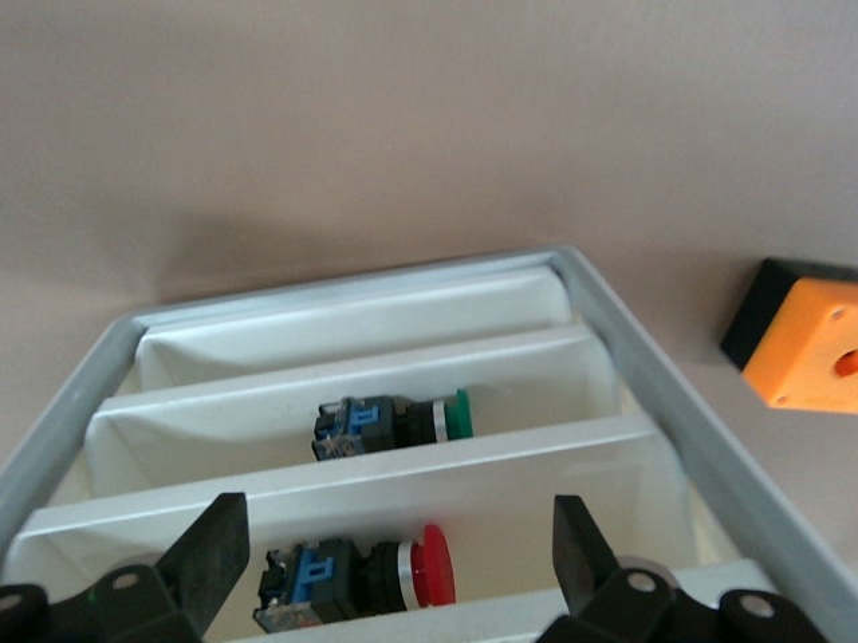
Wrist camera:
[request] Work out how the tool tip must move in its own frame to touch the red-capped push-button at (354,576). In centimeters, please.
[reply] 2.2 left / 4.4 down / 4.4 forward
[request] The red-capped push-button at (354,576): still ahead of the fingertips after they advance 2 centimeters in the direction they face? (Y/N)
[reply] Y.
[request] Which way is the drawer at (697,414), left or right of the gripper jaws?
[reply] right
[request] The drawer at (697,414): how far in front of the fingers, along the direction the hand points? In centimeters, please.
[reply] 3.7
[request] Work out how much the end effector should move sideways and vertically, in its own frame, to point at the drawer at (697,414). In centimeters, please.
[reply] 11.2 right / 2.6 up
